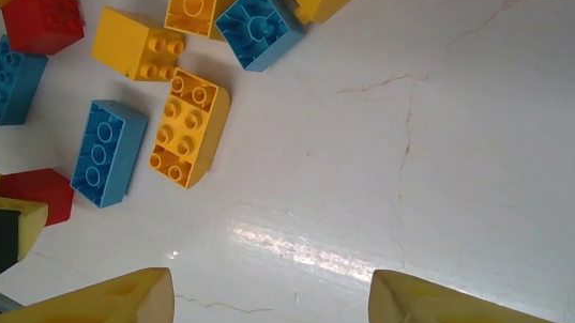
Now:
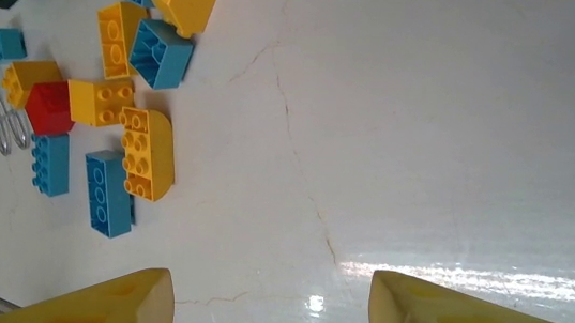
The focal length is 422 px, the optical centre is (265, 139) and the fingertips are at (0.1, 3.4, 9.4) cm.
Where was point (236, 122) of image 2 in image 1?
[330, 137]
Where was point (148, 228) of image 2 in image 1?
[147, 205]
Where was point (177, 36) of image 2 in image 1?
[293, 18]
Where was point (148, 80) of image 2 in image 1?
[238, 55]
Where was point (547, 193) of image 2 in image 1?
out of view
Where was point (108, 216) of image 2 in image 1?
[106, 182]
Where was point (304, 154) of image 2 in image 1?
[410, 201]
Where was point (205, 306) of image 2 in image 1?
[204, 308]
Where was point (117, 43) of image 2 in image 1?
out of view
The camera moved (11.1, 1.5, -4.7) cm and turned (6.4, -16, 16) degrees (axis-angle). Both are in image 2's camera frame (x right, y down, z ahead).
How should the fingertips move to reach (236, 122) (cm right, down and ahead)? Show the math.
Match in image 1: (330, 137)
Lens distortion: small
With the camera's turn undone = (330, 137) rotated by (-6.4, 16, -16) degrees = (462, 149)
Shift in x = 462 - 236 = 226 px
Pixels from centre = 462 - 265 = 197 px
Depth = (focal length * move right - pixels from centre * move ahead) / shift = (422 * 11.1 - 197 * (-4.7)) / 226 = (4684.2 - (-925.9)) / 226 = 5610.1 / 226 = 24.8 cm
Right of the camera = (x - centre x) * depth / focal length = (236 - 265) * 24.8 / 422 = -1.7 cm
Down from the camera = (y - centre y) * depth / focal length = (122 - 139) * 24.8 / 422 = -1.0 cm
Offset = (right, down, depth) - fingertips = (-1.7, -1.0, 24.8) - (0.1, 3.4, 9.4) = (-1.8, -4.4, 15.4) cm
Between the fingers? no
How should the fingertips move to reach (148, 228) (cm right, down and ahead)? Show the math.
Match in image 1: (147, 205)
Lens distortion: small
With the camera's turn undone = (147, 205) rotated by (-6.4, 16, -16) degrees = (294, 265)
Shift in x = 294 - 148 = 146 px
Pixels from centre = 294 - 265 = 29 px
Depth = (focal length * move right - pixels from centre * move ahead) / shift = (422 * 11.1 - 29 * (-4.7)) / 146 = (4684.2 - (-136.3)) / 146 = 4820.5 / 146 = 33.0 cm
Right of the camera = (x - centre x) * depth / focal length = (148 - 265) * 33.0 / 422 = -9.1 cm
Down from the camera = (y - centre y) * depth / focal length = (228 - 139) * 33.0 / 422 = 7.0 cm
Offset = (right, down, depth) - fingertips = (-9.1, 7.0, 33.0) - (0.1, 3.4, 9.4) = (-9.2, 3.6, 23.6) cm
Between the fingers? no
